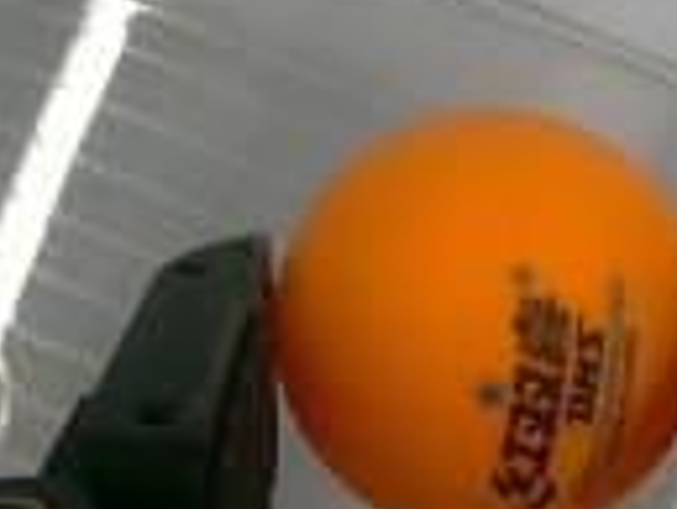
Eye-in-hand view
Of the orange ping-pong ball at column 490, row 322 and the spot at pixel column 238, row 34, the shallower in depth is the orange ping-pong ball at column 490, row 322.
The spot at pixel column 228, row 369 has a depth from the camera of 80 millimetres.
The spot at pixel column 343, row 238 is at a depth of 85 millimetres.
